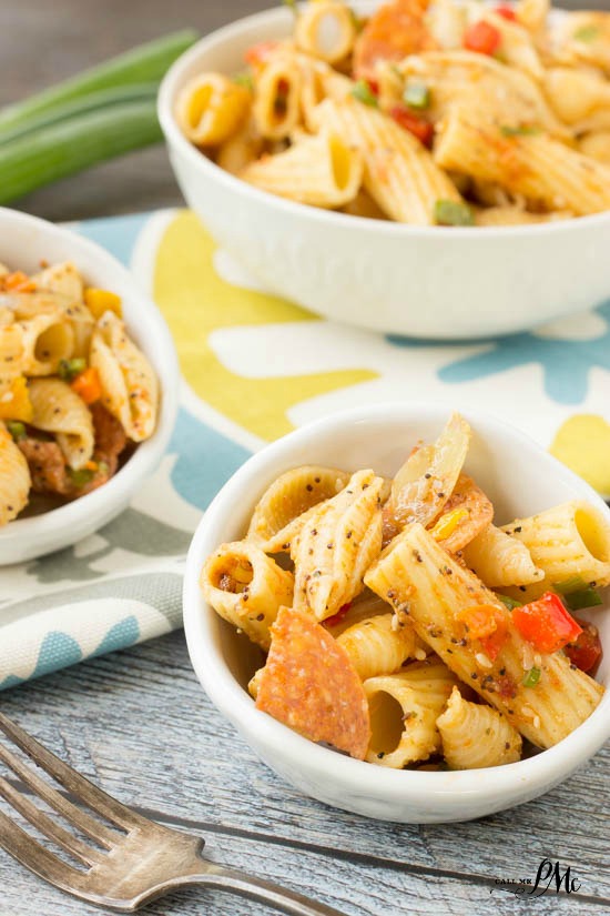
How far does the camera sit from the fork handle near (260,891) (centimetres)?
33 cm
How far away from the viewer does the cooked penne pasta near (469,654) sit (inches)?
14 in
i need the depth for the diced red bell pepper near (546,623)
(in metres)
0.35 m
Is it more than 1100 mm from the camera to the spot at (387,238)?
no
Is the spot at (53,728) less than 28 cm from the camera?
no
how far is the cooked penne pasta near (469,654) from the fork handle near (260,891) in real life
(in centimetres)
6 cm
